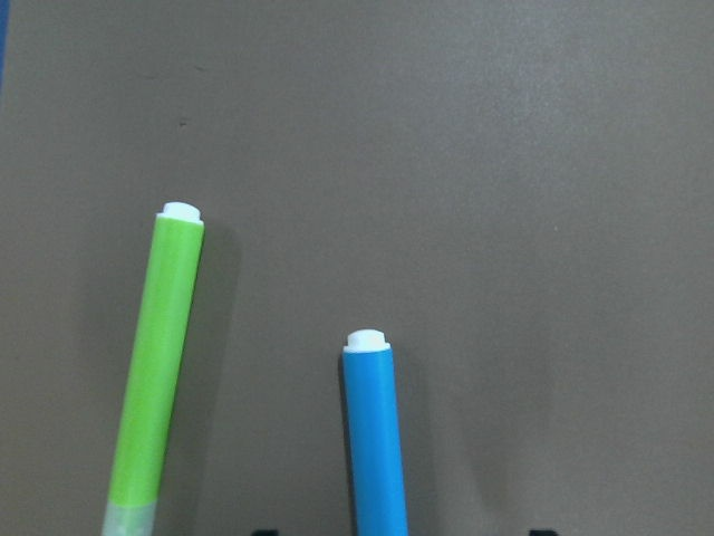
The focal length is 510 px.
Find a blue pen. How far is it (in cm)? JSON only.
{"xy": [374, 437], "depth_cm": 15.8}
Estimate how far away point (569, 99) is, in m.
0.17
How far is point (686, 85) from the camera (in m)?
0.17
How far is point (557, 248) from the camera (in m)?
0.17
